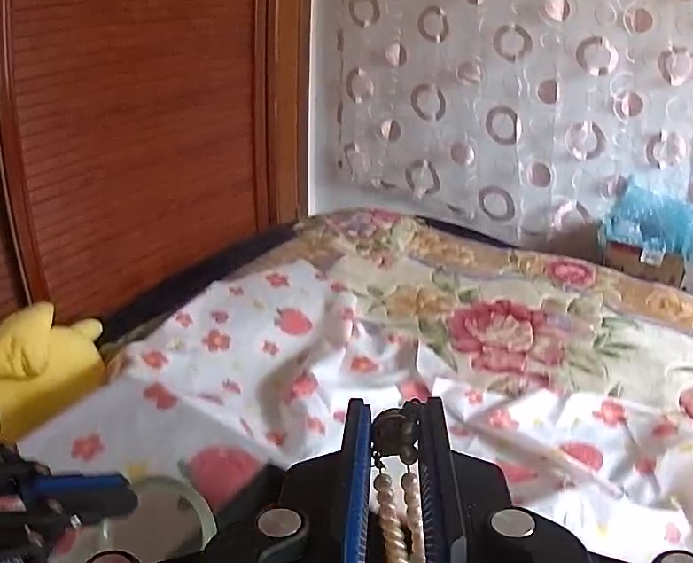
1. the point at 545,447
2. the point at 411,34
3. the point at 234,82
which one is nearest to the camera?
the point at 545,447

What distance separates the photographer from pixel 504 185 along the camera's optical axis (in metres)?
2.073

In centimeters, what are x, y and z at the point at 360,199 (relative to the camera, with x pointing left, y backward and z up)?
(-6.0, -244.8, 36.7)

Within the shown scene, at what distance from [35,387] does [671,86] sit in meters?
2.006

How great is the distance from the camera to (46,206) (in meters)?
0.912

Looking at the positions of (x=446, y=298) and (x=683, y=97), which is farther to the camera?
(x=683, y=97)

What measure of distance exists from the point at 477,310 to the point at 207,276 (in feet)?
2.020

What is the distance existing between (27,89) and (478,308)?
1040 mm

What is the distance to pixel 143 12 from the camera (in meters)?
0.964

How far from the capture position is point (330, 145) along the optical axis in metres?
2.417

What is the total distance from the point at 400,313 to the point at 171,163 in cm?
61.3

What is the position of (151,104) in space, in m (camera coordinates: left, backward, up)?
(0.419, -1.070, 0.373)

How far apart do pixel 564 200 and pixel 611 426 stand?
1320 millimetres

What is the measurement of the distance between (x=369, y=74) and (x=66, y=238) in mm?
1579

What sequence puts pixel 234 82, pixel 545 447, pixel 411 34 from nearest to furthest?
1. pixel 545 447
2. pixel 234 82
3. pixel 411 34

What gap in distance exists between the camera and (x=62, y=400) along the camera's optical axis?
70.5cm

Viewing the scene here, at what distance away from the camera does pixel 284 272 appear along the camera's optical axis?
49.07 inches

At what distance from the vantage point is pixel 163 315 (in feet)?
3.426

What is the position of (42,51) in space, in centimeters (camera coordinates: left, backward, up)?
(54.9, -80.4, 40.3)

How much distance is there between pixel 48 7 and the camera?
0.779 meters

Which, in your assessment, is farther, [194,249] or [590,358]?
[194,249]

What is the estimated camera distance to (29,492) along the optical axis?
0.748ft

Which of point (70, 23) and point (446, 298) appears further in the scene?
point (446, 298)
